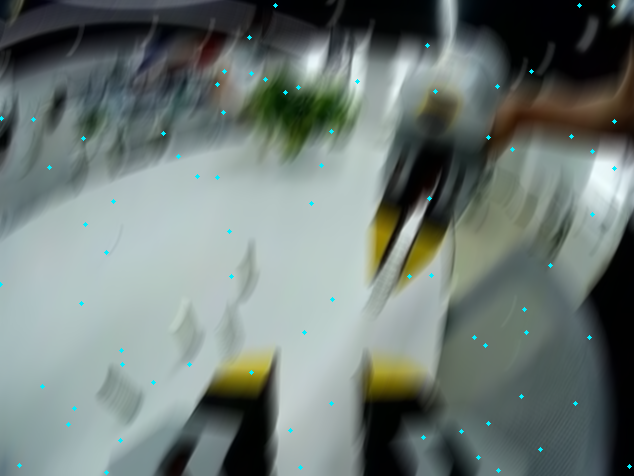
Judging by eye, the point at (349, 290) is 35.9 cm from the camera.
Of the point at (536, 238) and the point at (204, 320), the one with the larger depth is the point at (536, 238).
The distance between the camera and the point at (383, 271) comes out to 20.7 cm.
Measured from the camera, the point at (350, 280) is 37.7 cm away.
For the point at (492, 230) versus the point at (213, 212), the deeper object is the point at (492, 230).
